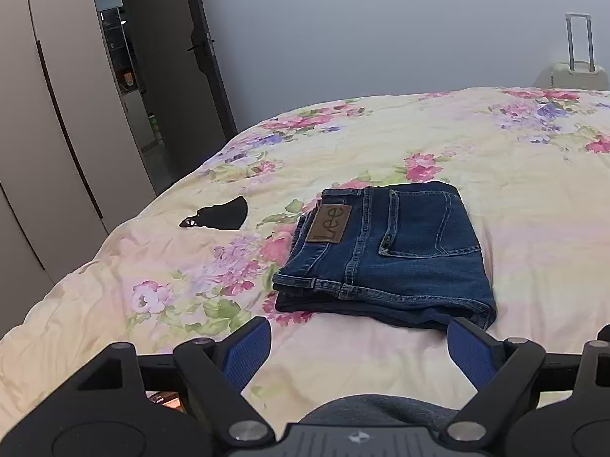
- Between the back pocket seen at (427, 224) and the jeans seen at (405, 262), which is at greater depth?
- The back pocket is more distant.
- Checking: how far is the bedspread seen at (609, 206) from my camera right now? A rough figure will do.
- Looks like 0.52 m.
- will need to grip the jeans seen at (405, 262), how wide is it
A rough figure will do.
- 0.26 m, roughly.
